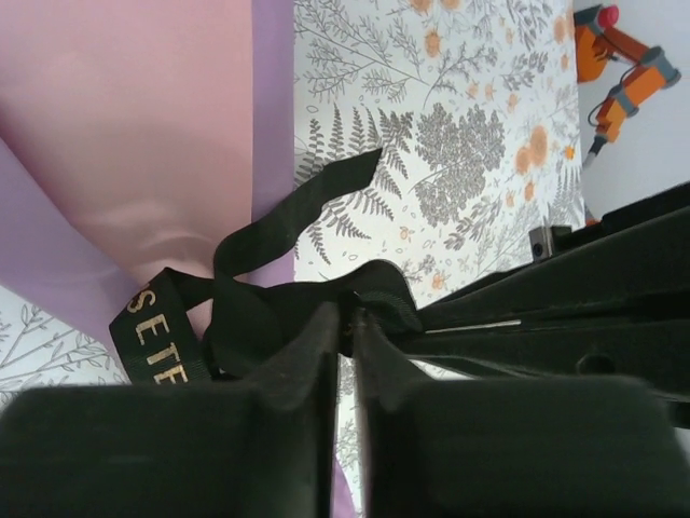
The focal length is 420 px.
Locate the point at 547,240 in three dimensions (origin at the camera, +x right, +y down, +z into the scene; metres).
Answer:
(0.087, -0.008, 0.177)

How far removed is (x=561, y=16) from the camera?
1.627 ft

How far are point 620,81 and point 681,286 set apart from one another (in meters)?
0.60

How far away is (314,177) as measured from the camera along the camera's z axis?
28.4 cm

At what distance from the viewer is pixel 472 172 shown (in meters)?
0.41

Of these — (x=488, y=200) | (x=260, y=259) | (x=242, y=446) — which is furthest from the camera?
(x=488, y=200)

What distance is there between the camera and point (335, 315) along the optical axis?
5.46 inches

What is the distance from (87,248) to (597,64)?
67.1cm

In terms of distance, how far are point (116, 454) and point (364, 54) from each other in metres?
0.32

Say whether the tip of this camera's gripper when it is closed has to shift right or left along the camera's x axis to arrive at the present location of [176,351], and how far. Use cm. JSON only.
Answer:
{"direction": "left", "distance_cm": 6.3}

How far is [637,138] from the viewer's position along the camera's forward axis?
22.84 inches

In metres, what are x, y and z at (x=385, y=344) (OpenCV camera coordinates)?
(0.011, 0.021, 0.106)

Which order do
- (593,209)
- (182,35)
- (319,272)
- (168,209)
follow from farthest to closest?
(593,209), (319,272), (168,209), (182,35)

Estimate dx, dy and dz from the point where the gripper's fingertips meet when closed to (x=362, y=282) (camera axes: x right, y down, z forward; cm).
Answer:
(0.6, -1.1, -0.5)

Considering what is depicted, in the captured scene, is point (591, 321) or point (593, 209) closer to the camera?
point (591, 321)

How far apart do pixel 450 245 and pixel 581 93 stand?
395mm

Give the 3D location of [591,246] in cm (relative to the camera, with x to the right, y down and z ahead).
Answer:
(7.3, -0.4, 12.2)

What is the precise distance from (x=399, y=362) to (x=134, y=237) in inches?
5.28

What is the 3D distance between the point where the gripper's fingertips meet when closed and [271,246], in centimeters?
8.3

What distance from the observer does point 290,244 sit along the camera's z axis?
0.25m

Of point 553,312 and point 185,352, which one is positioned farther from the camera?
point 185,352

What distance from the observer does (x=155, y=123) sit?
0.515 feet

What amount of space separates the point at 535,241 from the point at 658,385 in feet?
0.30

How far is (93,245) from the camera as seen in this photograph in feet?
0.56

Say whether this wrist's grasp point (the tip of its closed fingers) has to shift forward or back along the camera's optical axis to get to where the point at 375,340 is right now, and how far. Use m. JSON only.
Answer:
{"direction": "back", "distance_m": 0.039}

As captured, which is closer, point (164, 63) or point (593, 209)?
point (164, 63)

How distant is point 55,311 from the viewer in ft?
0.62
